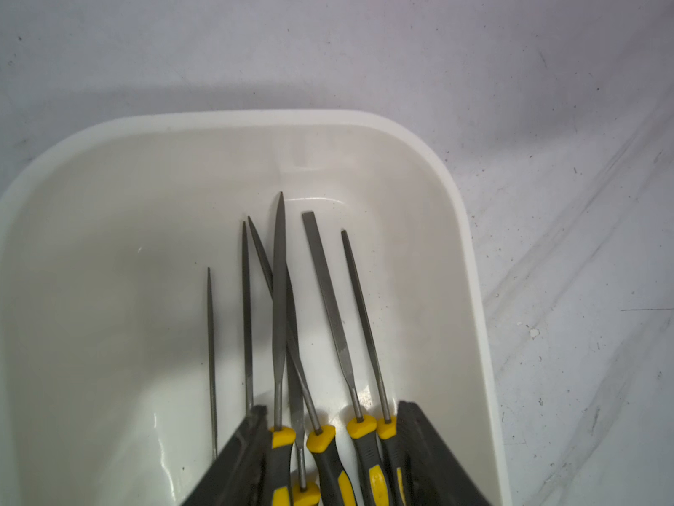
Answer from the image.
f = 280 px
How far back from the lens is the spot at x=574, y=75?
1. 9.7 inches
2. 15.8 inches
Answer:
1.
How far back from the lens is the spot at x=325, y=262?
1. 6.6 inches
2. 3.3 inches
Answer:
1.
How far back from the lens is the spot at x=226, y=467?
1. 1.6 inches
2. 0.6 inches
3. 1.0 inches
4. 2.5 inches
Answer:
4.
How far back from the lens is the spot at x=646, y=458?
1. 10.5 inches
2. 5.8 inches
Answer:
1.
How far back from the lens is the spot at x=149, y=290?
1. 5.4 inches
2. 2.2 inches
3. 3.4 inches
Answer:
1.
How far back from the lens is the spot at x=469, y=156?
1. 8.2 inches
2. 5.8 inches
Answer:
1.
